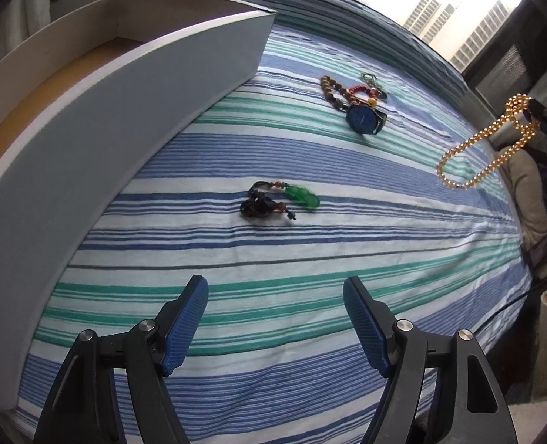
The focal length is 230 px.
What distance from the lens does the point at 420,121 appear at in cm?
37.9

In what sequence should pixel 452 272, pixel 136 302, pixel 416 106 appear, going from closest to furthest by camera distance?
pixel 136 302, pixel 452 272, pixel 416 106

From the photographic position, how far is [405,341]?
63 millimetres

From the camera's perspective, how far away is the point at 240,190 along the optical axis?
18.6cm

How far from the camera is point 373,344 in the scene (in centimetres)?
7.3

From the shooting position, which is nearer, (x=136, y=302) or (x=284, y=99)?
(x=136, y=302)

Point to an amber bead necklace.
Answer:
[487, 145]

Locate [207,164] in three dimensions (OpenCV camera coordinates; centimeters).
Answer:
(-5.7, -4.9, 18.7)

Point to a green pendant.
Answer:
(302, 195)

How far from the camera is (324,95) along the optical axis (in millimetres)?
287

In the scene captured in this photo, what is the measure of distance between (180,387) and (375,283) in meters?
0.181

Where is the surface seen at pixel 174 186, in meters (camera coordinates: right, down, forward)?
(-0.079, -0.028, 0.170)

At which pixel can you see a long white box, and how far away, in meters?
(136,97), 0.110 meters

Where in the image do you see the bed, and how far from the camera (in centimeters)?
(313,256), 18.2 centimeters

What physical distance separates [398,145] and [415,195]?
0.090 meters

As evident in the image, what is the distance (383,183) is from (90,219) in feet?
0.969

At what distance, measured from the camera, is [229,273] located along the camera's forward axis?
157mm

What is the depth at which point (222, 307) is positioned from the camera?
146 millimetres

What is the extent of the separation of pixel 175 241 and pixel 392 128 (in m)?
0.352

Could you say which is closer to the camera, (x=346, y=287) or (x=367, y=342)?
(x=367, y=342)

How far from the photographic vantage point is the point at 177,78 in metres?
0.135
